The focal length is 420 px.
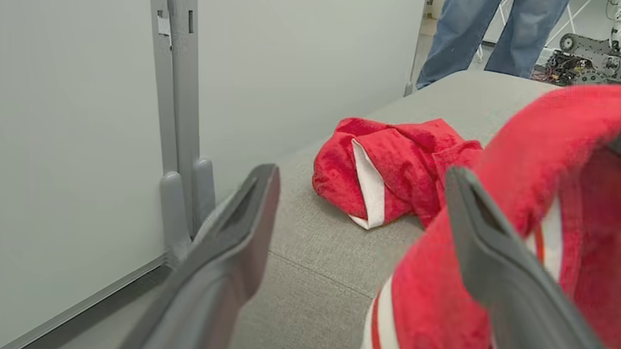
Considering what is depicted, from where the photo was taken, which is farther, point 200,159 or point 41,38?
point 200,159

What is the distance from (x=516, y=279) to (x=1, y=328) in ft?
2.274

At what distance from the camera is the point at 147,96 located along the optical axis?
2.091ft

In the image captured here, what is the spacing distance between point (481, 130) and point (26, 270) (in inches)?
26.79

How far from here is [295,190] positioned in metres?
0.473

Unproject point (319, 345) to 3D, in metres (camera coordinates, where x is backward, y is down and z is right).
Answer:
(-0.374, 0.152, 0.009)

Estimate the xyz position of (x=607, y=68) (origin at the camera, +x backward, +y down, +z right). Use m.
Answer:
(-2.415, -0.683, 1.900)

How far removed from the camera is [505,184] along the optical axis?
119mm

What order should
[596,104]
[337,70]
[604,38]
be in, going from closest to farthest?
[596,104] < [337,70] < [604,38]

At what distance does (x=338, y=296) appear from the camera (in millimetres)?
373

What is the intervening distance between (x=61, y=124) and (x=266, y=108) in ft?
1.324

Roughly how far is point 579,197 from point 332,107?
0.991m

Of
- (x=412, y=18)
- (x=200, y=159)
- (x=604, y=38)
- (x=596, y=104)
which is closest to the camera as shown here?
(x=596, y=104)

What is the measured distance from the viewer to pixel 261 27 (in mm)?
775

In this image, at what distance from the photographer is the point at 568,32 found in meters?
2.918

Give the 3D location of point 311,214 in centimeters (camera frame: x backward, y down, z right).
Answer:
(-43.8, 4.1, 0.3)

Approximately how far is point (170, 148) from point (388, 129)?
422mm

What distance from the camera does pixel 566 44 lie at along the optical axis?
2.657 metres

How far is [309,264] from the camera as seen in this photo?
0.396 m

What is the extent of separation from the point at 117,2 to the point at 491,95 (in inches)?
27.74

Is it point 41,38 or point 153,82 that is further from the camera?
point 153,82

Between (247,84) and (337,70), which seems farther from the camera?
(337,70)

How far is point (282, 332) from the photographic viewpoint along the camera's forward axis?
1.293 feet
